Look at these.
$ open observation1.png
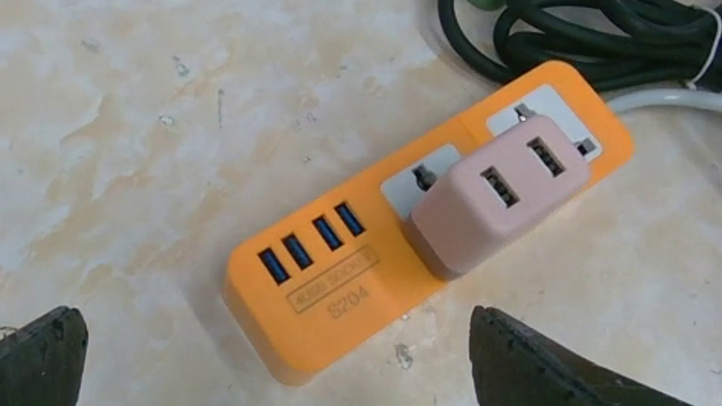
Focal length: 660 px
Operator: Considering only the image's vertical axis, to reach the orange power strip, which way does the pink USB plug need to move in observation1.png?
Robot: down
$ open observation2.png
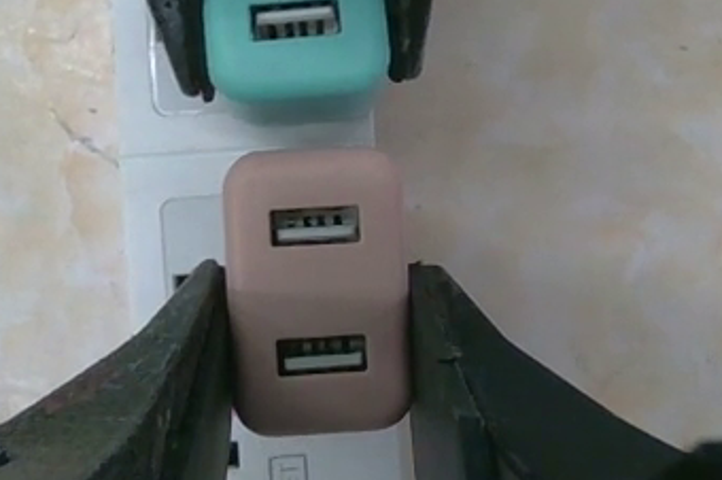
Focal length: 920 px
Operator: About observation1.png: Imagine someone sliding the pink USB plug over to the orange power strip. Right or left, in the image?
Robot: left
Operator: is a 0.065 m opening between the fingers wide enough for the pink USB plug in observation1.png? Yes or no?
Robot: yes
